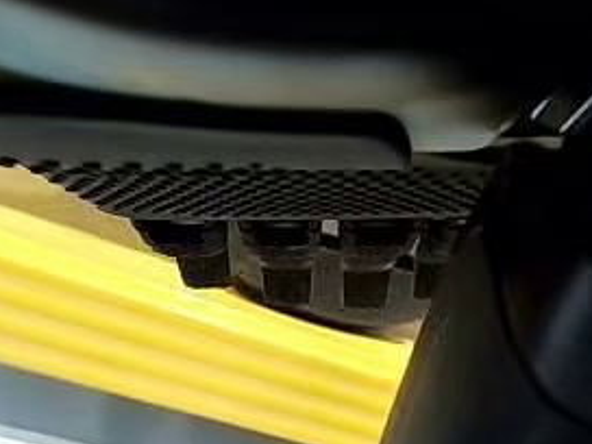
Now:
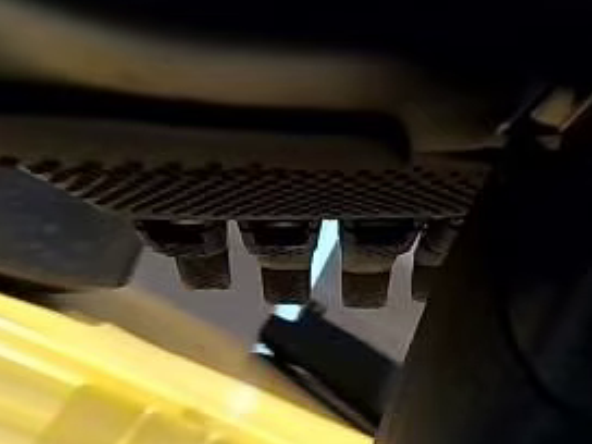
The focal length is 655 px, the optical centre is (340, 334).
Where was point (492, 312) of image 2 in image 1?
on the gripper
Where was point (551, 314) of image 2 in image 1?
on the gripper
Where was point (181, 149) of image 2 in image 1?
on the gripper
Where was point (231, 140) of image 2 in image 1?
on the gripper
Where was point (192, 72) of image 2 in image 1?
on the gripper
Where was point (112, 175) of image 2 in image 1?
on the gripper
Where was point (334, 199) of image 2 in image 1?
on the gripper
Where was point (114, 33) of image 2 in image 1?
on the gripper
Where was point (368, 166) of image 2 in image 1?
on the gripper
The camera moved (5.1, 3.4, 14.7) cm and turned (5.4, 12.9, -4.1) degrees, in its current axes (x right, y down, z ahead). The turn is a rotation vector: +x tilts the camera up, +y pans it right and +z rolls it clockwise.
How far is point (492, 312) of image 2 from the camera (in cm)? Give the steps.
In image 1: it moves with the camera, so can't triangulate
Depth by eye ≈ 6.1 cm
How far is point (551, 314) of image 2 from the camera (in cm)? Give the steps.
In image 1: it moves with the camera, so can't triangulate
Depth by eye ≈ 5.6 cm
